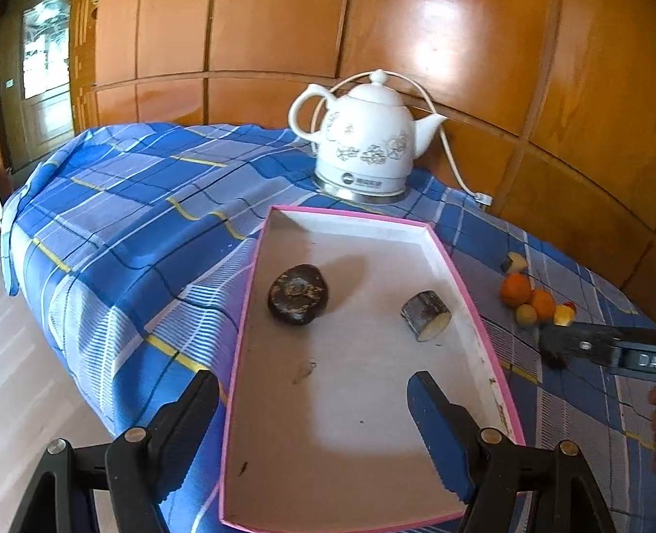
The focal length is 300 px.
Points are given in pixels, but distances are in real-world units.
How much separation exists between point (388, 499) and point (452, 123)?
1.886 ft

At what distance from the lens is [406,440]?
166mm

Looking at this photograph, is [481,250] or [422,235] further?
[481,250]

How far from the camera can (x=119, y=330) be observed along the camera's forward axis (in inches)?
7.18

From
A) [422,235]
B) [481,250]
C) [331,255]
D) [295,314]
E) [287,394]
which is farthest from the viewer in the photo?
[481,250]

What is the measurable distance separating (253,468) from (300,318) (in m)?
0.110

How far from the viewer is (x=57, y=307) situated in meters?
0.211

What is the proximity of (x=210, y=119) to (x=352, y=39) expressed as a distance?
45.3 cm

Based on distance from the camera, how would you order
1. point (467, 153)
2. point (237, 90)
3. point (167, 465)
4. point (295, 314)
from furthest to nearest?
point (237, 90) → point (467, 153) → point (295, 314) → point (167, 465)

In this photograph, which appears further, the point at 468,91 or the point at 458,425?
the point at 468,91

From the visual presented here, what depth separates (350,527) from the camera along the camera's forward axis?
0.118 m

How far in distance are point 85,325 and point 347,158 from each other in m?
0.370

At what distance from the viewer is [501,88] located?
402mm

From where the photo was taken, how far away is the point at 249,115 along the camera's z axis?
2.187ft

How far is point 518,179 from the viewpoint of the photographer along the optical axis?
0.475 meters

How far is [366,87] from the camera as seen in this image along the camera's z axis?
0.375 meters

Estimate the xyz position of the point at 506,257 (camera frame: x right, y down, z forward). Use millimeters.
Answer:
(245, -17, 356)

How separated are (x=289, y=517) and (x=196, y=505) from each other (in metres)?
0.052

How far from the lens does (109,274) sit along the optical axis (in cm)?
23.8

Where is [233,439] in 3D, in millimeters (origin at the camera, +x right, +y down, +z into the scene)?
(-53, 98, 143)

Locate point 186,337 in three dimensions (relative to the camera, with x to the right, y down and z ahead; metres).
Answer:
(-0.109, 0.053, 0.206)

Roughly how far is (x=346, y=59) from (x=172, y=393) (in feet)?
2.051

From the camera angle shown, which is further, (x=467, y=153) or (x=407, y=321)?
(x=467, y=153)
